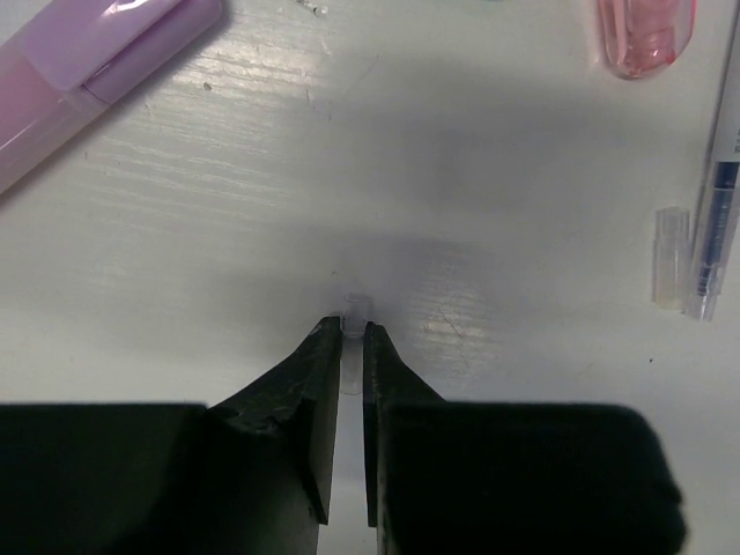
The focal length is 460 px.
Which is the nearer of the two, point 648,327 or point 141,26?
point 141,26

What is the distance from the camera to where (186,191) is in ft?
0.43

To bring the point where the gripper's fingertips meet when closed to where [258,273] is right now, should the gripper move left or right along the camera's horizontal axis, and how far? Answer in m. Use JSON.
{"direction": "left", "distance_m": 0.029}

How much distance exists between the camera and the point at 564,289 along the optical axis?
15.3 centimetres

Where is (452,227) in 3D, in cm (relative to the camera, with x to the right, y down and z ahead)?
(2.6, -1.7, 14.2)

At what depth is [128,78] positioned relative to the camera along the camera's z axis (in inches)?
4.50

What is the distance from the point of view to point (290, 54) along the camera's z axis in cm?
12.2

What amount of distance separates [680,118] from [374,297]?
10.9cm

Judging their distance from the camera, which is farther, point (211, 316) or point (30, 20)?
point (211, 316)

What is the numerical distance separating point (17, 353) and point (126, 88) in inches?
3.69

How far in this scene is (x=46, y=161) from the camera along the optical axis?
0.13m

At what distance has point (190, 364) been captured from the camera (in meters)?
0.15

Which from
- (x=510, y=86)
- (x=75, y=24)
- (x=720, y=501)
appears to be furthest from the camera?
(x=720, y=501)

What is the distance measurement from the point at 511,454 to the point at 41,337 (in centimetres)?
16.1

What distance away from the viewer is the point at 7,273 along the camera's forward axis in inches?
5.37

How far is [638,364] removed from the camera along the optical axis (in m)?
0.17

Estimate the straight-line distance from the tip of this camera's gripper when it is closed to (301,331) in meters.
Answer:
0.02

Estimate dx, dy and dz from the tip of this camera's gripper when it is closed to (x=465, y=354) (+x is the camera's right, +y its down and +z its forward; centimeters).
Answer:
(3.9, 0.9, 0.9)

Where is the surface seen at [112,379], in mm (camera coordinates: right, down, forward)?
(-86, 33, 151)

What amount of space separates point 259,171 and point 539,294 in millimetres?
98

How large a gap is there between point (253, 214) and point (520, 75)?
8.7 cm

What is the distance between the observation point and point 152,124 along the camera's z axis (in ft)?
0.41

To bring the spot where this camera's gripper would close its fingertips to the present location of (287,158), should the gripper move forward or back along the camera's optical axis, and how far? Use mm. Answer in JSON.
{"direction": "back", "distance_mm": 18}

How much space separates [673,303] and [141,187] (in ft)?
0.58

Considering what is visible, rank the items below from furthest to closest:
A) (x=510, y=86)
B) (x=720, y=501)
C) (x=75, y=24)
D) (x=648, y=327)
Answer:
(x=720, y=501)
(x=648, y=327)
(x=510, y=86)
(x=75, y=24)

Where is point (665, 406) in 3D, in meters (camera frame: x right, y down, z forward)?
(0.114, 0.048, 0.173)
